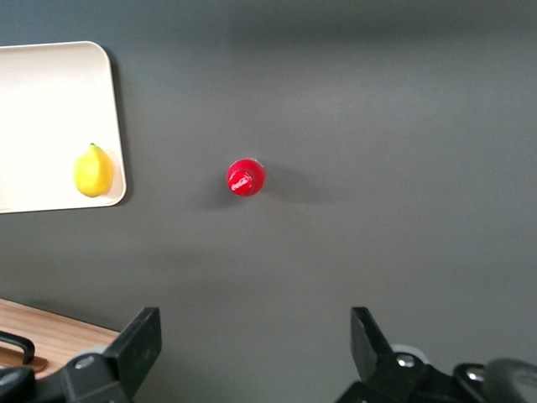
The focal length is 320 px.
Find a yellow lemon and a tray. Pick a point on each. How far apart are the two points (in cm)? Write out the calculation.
Yellow lemon: pixel (94, 167), depth ≈ 50.2 cm
Tray: pixel (56, 87), depth ≈ 52.5 cm
Offset across the image ≈ 15.3 cm
Depth offset = 52.5 − 50.2 = 2.3 cm
Straight-line distance = √(offset across the image² + depth offset²) = √(15.3² + 2.3²) = 15.5 cm
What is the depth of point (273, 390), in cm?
60.0
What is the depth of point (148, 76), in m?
0.524
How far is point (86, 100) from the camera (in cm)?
52.7
